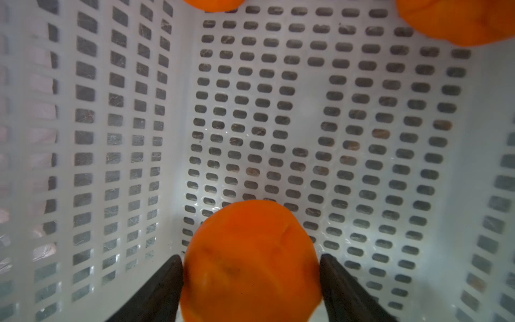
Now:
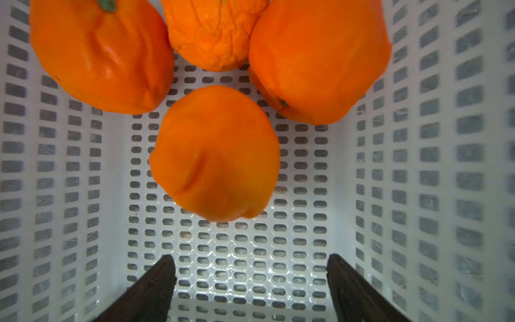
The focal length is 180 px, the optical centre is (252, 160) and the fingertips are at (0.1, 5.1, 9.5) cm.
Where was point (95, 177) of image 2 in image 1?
[163, 75]
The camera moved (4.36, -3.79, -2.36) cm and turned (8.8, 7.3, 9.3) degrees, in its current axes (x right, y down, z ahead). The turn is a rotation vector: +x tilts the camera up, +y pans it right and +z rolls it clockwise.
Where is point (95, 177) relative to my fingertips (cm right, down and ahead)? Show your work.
Match in image 1: (163, 75)
Lens distortion: small, but non-square pixels can throw off triangulation
Depth: about 14.8 cm
Right of the camera = (x - centre x) * depth / focal length = (95 - 252) * 14.8 / 180 = -12.9 cm
Down from the camera = (y - centre y) * depth / focal length = (177 - 160) * 14.8 / 180 = 1.4 cm
From the fingertips = (right, down, depth) - fingertips = (-12.9, 1.4, 14.8) - (0.1, 5.1, 9.5) = (-13.0, -3.7, 5.3) cm
Would closing now pinch that exact spot? no
